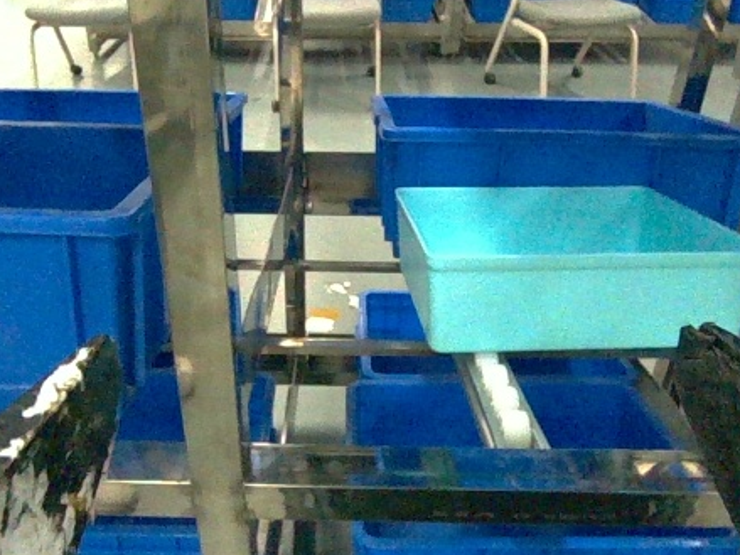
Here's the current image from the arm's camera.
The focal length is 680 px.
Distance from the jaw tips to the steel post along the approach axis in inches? 10.0 inches
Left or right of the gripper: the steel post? Left
